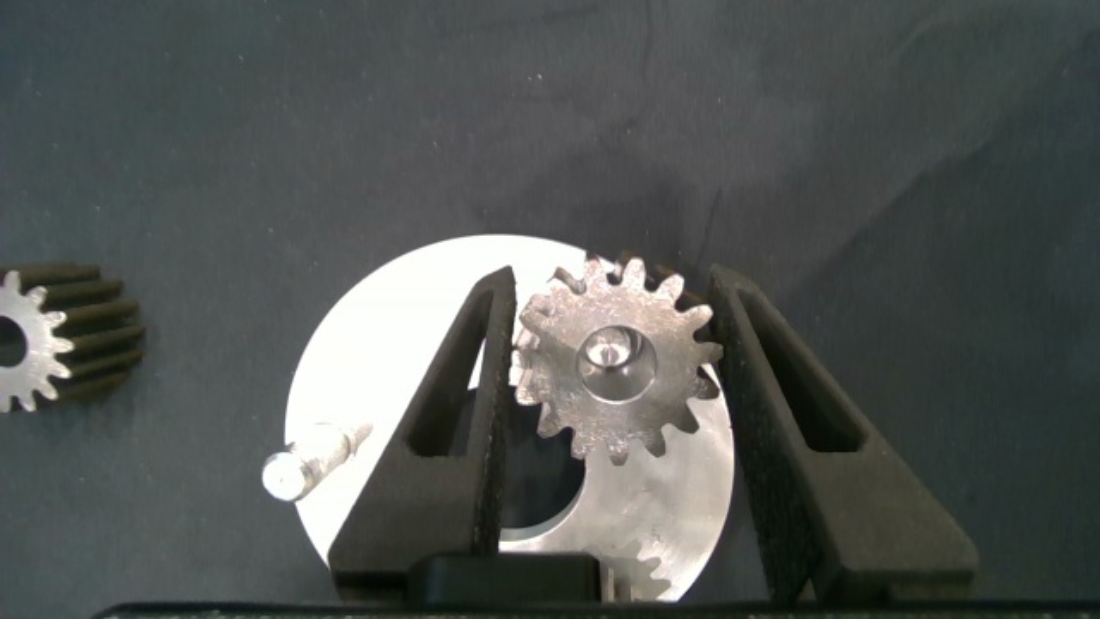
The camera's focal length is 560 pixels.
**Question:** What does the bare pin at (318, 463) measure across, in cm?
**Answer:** 1.4

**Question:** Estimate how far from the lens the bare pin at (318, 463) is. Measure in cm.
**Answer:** 15.9

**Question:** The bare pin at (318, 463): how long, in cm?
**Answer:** 3.0

